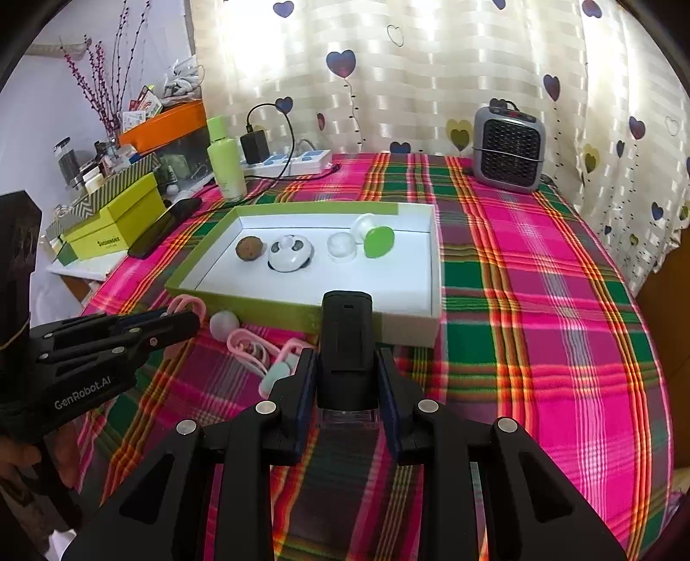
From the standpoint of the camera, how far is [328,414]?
0.100m

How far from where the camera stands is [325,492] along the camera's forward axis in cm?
12.0

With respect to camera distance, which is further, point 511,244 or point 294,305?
point 511,244

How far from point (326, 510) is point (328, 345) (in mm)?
100

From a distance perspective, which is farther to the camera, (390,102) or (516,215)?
(390,102)

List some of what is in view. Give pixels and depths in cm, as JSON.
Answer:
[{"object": "black block", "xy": [347, 345], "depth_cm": 11.2}]

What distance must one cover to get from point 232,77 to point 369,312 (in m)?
0.682

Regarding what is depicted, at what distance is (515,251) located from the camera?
24.0 centimetres

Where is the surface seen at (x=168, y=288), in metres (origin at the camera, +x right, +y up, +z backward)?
(-0.164, 0.001, -0.211)

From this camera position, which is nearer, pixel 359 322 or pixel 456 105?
pixel 359 322

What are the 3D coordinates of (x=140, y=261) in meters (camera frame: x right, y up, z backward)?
(-0.318, 0.044, -0.328)

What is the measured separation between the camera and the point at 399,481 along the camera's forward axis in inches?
4.70

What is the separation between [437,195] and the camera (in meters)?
0.343

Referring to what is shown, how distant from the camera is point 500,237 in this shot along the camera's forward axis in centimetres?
25.9

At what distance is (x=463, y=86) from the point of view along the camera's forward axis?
1.245 ft

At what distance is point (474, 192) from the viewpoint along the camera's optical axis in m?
0.344

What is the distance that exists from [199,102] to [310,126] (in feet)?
0.941

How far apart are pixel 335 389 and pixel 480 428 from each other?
5.8cm
